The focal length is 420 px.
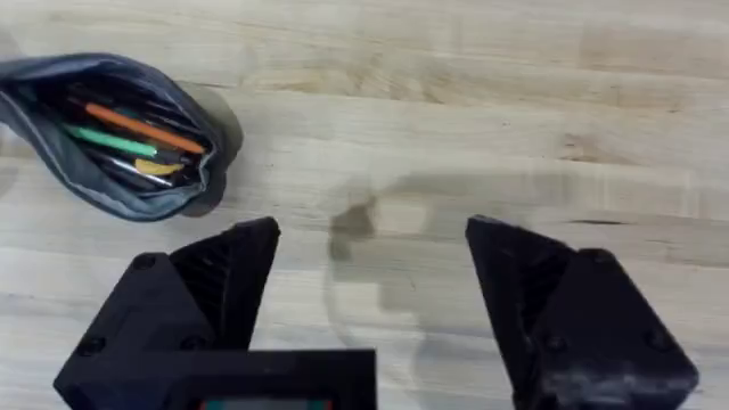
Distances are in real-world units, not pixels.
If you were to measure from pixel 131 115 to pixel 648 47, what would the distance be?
19.85 inches

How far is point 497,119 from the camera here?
0.412 meters

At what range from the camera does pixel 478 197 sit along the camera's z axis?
41.0 centimetres

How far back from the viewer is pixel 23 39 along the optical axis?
429mm

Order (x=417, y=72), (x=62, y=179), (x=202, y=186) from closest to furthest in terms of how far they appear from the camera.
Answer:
(x=62, y=179), (x=202, y=186), (x=417, y=72)

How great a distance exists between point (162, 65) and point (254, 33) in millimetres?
100

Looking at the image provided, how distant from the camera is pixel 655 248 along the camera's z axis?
403mm

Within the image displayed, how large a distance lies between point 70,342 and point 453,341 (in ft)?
1.260

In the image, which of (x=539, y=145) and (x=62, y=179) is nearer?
(x=62, y=179)

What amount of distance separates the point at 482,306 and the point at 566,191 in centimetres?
14.0

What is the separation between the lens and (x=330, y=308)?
412 millimetres

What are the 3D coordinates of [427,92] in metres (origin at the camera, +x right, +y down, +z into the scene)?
(0.058, -0.106, 0.414)

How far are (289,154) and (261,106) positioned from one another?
0.057 meters

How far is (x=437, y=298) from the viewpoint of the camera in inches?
16.09

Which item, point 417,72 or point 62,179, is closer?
point 62,179

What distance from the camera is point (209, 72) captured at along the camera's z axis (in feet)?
1.383

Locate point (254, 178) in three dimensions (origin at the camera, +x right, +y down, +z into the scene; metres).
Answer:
(-0.115, -0.021, 0.417)

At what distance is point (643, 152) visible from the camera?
406 mm

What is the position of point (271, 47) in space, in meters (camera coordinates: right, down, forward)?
(-0.099, -0.153, 0.420)

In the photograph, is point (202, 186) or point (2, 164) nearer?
point (202, 186)

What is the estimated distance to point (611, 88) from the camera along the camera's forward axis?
1.341ft

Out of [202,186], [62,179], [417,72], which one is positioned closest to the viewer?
[62,179]

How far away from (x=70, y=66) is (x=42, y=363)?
0.983 feet
